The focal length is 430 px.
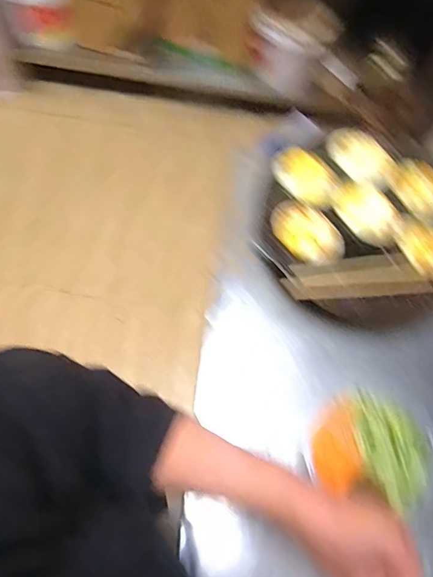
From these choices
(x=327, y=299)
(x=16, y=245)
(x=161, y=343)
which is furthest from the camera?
(x=16, y=245)

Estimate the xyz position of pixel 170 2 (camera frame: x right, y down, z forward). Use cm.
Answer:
(-17.0, -104.8, 161.3)

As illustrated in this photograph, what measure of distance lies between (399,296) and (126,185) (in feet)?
4.401

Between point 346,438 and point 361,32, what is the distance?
164.2 centimetres

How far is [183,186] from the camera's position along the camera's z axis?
1.713m

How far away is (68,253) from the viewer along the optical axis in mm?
1575

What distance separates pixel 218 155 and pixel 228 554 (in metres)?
1.478

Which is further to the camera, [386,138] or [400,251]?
[386,138]

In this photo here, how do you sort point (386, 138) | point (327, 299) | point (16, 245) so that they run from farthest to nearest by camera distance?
1. point (386, 138)
2. point (16, 245)
3. point (327, 299)

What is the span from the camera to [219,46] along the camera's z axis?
1715 millimetres

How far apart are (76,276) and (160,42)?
97.1 centimetres

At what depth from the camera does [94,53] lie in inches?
68.16

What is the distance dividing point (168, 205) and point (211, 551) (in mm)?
1339

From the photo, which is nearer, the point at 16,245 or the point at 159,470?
the point at 159,470

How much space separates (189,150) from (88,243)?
56.3 centimetres

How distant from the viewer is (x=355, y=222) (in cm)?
63.7

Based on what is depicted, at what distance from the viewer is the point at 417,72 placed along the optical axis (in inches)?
63.67

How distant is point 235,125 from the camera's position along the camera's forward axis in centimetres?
175.5

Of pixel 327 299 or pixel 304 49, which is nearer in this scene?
pixel 327 299

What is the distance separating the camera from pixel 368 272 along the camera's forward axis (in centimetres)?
58.7

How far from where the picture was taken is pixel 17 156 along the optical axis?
1634 mm

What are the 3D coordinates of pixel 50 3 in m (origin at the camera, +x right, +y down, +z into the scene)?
(-0.612, -1.045, 1.607)

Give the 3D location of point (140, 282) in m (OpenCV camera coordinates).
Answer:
(-0.274, -0.022, 1.540)
